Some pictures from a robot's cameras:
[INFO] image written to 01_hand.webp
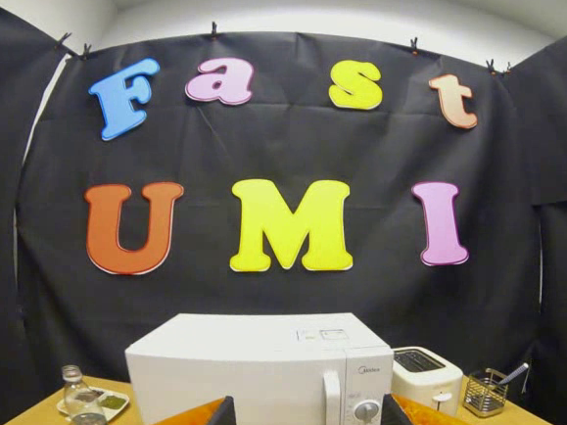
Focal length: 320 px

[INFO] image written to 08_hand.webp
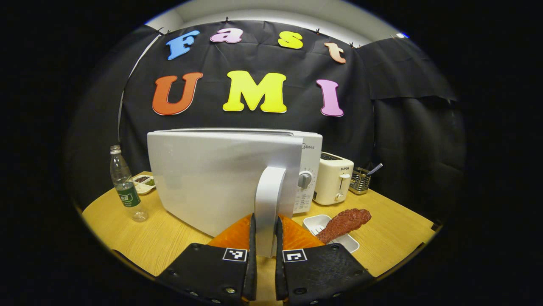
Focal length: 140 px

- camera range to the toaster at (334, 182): 349 mm.
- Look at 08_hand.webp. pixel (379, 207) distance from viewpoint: 311 mm.
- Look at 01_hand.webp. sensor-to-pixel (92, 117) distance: 879 mm.
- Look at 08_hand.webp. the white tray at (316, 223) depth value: 264 mm.
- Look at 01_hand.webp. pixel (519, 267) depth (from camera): 788 mm.
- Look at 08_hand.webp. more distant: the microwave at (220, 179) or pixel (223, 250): The microwave at (220, 179).
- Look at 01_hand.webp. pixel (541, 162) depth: 778 mm.
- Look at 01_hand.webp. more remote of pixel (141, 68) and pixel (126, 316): Pixel (141, 68).
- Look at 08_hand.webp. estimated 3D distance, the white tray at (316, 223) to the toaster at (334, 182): 146 mm.
